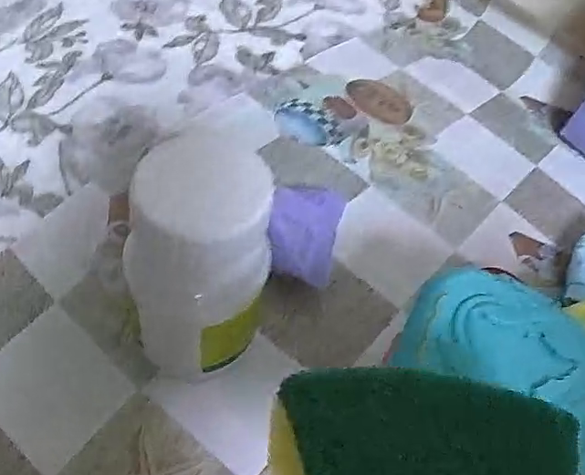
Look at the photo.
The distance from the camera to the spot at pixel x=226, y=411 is 247 millimetres.
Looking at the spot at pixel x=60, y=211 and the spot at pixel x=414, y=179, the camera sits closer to the spot at pixel x=60, y=211.
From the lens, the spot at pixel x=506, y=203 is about 362 millimetres away.
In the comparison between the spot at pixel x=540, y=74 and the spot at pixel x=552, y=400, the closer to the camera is the spot at pixel x=552, y=400.
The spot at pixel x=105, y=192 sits 314 millimetres from the camera.
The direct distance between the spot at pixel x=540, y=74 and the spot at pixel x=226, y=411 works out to 400 millimetres.
